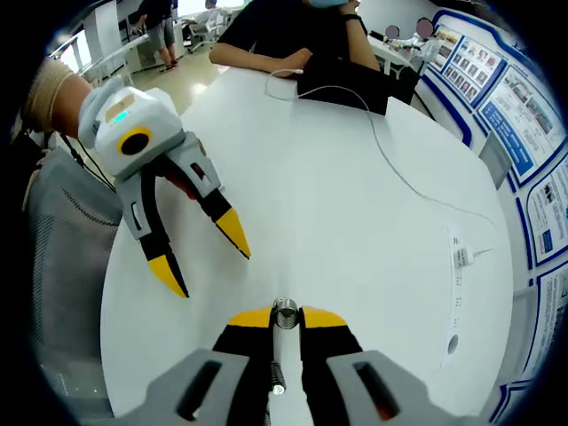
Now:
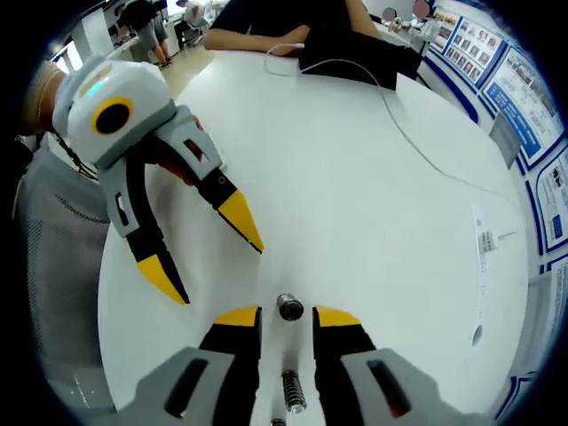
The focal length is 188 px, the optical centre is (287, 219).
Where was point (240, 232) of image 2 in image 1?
[232, 241]
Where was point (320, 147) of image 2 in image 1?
[307, 171]
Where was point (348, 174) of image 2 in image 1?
[329, 196]
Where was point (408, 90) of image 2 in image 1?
[397, 116]
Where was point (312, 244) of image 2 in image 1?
[294, 254]
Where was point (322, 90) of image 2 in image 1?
[315, 115]
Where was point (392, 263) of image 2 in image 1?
[363, 274]
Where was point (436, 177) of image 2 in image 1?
[414, 199]
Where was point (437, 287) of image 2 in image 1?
[408, 298]
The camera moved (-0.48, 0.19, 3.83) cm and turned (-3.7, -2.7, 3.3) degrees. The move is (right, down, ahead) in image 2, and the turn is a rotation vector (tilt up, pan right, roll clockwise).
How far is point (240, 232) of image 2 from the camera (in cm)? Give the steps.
Same point in image 1: (232, 241)
Lens distortion: small
Without the rotation = (232, 241) rotated by (3.7, 2.7, -3.3) degrees = (243, 231)
Shift in x = 243 - 240 = 3 px, too small to triangulate
Depth ≈ 13.9 cm
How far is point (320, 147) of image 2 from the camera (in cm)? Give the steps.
Same point in image 1: (307, 171)
Lens distortion: small
Without the rotation = (307, 171) rotated by (3.7, 2.7, -3.3) degrees = (313, 156)
Shift in y = 156 - 147 = 9 px, too small to triangulate
Depth ≈ 22.2 cm
